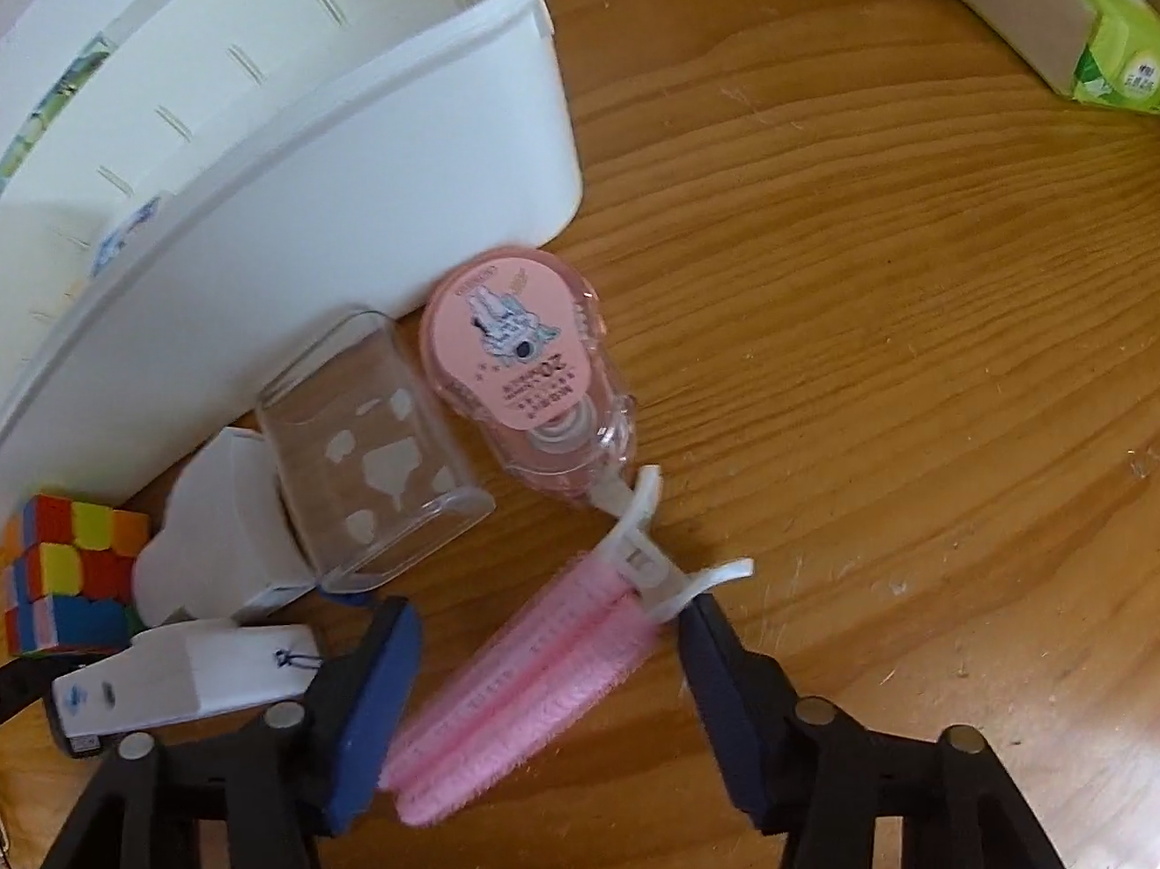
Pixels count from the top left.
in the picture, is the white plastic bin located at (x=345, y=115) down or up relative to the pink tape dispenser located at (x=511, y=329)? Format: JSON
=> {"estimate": "up"}
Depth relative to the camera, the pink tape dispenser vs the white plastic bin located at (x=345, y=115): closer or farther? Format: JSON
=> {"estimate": "farther"}
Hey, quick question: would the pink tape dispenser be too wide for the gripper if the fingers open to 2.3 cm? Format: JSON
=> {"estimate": true}
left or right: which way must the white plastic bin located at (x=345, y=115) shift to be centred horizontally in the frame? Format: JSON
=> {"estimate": "right"}
